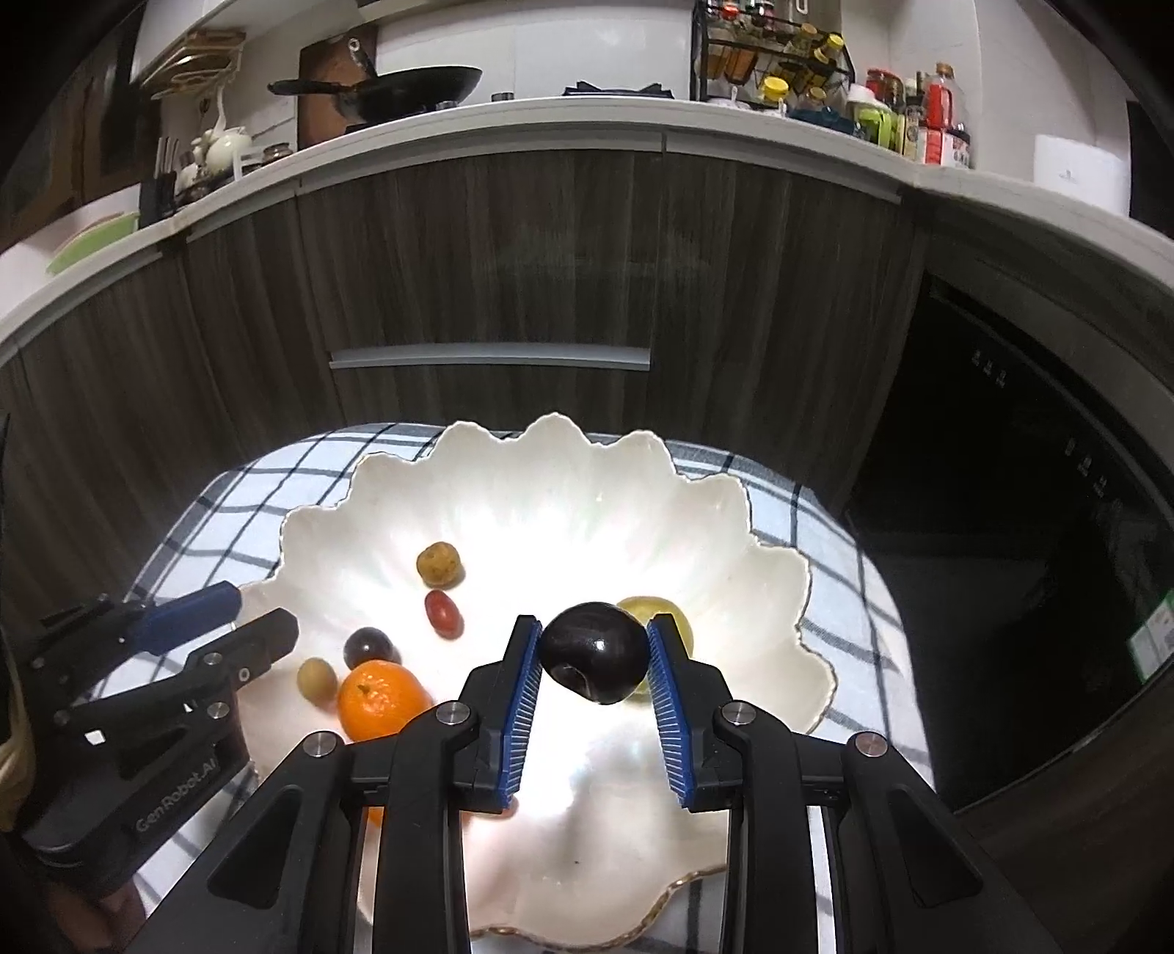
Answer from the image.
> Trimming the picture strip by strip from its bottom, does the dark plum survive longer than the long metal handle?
no
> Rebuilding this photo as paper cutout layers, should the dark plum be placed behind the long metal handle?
no
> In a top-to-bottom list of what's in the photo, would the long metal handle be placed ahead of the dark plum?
yes
